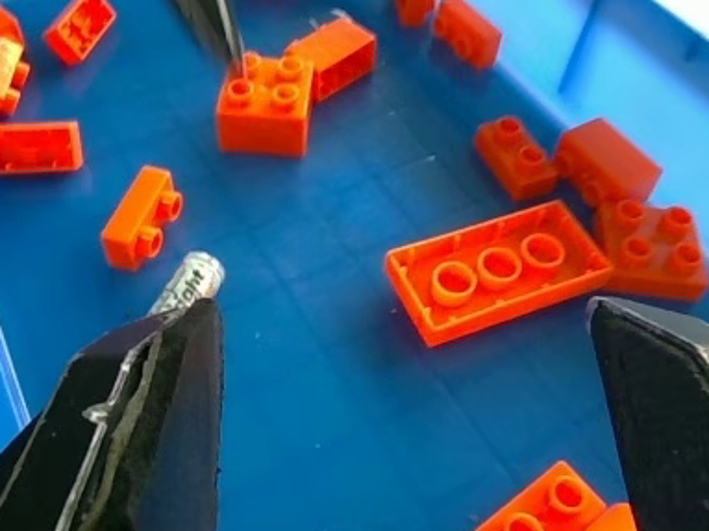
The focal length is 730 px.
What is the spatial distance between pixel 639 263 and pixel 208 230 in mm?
130

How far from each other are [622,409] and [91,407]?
6.5 centimetres

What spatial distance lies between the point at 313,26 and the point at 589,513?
0.210 meters

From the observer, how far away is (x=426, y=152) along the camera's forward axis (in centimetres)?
25.5

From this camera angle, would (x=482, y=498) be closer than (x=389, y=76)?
Yes

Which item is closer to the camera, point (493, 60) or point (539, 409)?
point (539, 409)

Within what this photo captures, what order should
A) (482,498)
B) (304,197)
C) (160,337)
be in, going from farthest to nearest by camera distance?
1. (304,197)
2. (482,498)
3. (160,337)

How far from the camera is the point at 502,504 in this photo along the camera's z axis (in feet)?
0.592

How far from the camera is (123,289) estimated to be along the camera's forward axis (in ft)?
0.694

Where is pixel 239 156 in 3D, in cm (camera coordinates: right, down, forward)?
(-3.9, -3.7, 24.8)

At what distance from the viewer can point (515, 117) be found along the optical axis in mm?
268

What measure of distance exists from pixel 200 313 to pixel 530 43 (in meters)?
0.216

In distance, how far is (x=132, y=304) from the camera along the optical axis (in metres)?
0.209

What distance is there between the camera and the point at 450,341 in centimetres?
20.8

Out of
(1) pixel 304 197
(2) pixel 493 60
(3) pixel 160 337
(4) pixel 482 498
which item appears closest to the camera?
(3) pixel 160 337

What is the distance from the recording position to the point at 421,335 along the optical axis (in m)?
0.209

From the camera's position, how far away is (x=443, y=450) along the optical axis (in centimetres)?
18.8

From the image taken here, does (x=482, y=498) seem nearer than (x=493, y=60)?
Yes

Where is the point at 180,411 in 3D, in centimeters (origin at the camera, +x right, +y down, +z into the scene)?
(-1.8, 1.5, 7.4)

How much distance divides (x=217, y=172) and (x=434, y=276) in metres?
0.084

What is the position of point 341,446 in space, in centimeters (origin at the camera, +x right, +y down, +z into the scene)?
(-0.3, 4.6, 18.7)

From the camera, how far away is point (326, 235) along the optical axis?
0.751ft
